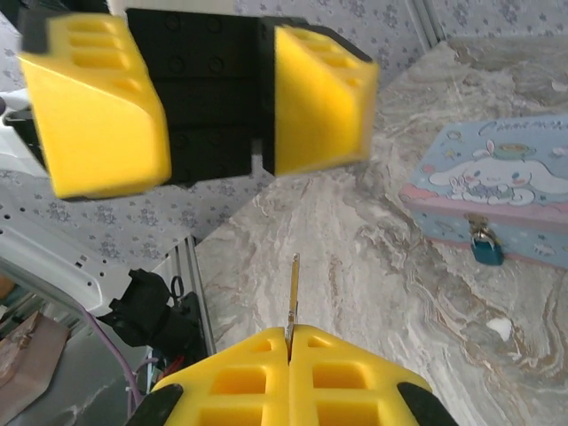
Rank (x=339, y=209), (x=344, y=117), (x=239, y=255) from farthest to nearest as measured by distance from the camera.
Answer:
1. (x=239, y=255)
2. (x=339, y=209)
3. (x=344, y=117)

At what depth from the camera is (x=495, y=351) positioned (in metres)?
0.298

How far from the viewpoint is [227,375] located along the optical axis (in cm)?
7.2

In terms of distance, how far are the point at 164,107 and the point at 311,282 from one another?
38.0 centimetres

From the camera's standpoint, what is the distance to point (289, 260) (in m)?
0.544

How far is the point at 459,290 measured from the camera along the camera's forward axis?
0.354 meters

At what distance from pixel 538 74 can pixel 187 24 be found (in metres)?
0.566

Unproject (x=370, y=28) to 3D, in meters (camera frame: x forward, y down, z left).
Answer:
(0.758, -0.407, -0.188)

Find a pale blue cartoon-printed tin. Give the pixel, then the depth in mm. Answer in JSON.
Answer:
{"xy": [497, 177], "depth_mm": 326}

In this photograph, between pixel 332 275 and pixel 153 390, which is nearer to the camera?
pixel 153 390

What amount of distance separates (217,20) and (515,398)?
13.06 inches

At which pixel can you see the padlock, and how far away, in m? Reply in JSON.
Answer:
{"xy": [485, 250], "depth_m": 0.341}

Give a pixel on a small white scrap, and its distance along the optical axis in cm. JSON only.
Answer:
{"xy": [500, 328], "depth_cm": 30.8}

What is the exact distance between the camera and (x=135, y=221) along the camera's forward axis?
2.503 ft

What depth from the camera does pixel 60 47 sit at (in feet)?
0.270

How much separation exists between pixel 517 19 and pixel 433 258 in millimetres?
504

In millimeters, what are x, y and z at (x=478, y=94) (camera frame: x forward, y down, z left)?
(549, -190, -310)

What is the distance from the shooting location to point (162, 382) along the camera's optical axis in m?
0.065

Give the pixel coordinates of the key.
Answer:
[293,288]

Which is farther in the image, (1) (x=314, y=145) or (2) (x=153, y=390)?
(1) (x=314, y=145)

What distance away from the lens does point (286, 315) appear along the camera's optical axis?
0.470 m
